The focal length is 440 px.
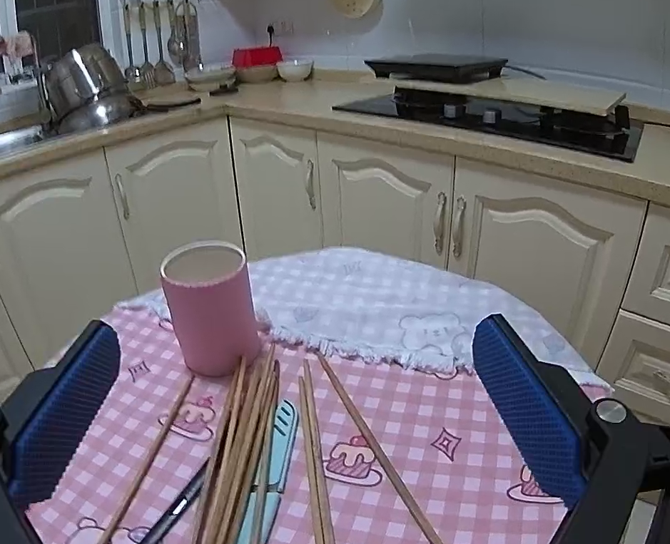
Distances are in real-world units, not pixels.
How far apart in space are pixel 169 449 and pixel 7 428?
30.5 centimetres

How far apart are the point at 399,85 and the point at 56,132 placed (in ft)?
3.56

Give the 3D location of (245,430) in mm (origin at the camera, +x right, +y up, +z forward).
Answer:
(-70, -132, 342)

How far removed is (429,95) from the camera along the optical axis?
101.9 centimetres

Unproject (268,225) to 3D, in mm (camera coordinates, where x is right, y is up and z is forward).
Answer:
(-213, 149, 1407)

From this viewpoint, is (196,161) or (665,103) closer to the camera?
(665,103)

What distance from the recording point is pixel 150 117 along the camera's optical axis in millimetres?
1159

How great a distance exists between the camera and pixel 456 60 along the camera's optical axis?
100.1cm

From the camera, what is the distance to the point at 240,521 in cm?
27.4

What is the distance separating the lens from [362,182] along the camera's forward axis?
105.4cm

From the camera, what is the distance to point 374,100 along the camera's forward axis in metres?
1.19

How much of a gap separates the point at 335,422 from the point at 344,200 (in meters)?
0.82

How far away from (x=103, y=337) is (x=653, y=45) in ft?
4.38

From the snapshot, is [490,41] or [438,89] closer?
[438,89]

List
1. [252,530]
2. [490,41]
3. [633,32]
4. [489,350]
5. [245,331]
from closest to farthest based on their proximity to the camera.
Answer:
1. [489,350]
2. [252,530]
3. [245,331]
4. [633,32]
5. [490,41]

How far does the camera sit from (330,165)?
110.1 cm

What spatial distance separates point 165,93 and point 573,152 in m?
1.48

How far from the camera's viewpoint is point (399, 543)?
26.3 centimetres

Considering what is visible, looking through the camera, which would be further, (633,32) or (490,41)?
(490,41)

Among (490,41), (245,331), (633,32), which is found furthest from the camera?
(490,41)

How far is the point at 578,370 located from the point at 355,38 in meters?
1.51

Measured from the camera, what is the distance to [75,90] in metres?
1.14

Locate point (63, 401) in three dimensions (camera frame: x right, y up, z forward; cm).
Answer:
(-5.6, -3.0, 7.8)
